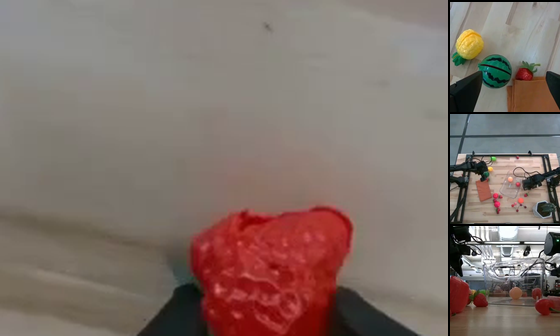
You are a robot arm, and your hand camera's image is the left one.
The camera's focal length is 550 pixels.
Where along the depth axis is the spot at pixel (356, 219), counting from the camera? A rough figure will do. 11 cm
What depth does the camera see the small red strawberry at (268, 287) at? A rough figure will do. 10 cm
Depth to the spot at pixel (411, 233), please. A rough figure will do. 11 cm
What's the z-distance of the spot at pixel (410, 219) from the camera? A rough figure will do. 11 cm
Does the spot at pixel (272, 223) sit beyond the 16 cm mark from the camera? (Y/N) N
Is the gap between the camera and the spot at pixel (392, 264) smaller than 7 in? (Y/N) Y
